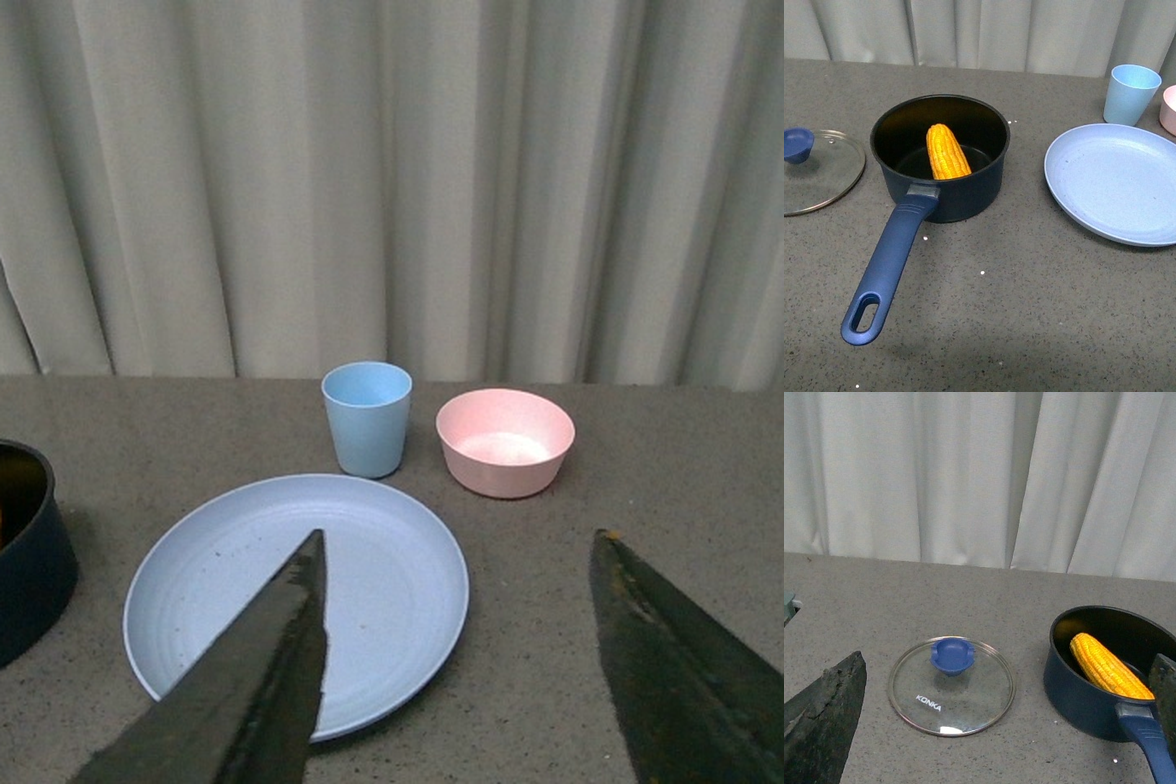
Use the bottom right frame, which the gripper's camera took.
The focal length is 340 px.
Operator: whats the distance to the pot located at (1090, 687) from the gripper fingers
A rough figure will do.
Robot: 30 centimeters
